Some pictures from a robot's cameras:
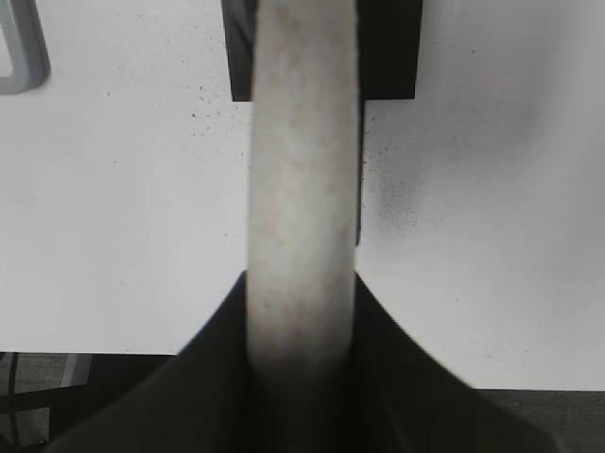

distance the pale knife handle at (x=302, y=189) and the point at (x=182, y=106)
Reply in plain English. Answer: distance from the pale knife handle at (x=302, y=189) to the point at (x=182, y=106) is roughly 0.16 m
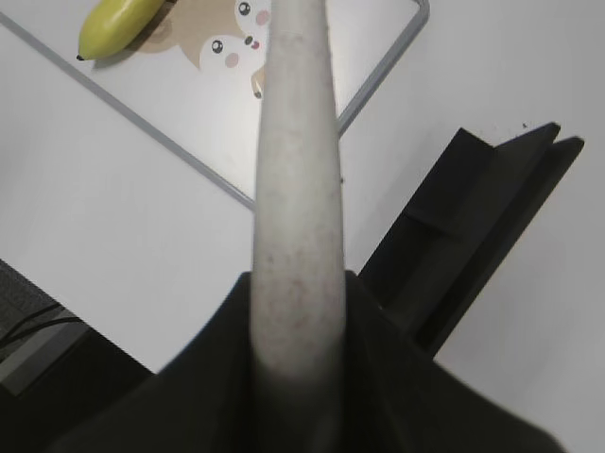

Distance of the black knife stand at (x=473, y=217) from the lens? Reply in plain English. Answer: The camera's distance to the black knife stand at (x=473, y=217) comes out to 0.28 m.
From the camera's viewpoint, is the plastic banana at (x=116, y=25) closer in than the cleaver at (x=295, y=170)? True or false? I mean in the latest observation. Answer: false
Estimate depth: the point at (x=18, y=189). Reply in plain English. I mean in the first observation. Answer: Seen from the camera, the point at (x=18, y=189) lies at a depth of 0.23 m.
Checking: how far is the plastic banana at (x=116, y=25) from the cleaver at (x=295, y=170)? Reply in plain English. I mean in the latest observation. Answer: The segment joining the plastic banana at (x=116, y=25) and the cleaver at (x=295, y=170) has a length of 0.35 m.
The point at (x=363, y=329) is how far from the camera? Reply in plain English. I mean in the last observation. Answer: Looking through the camera, the point at (x=363, y=329) is about 0.09 m away.
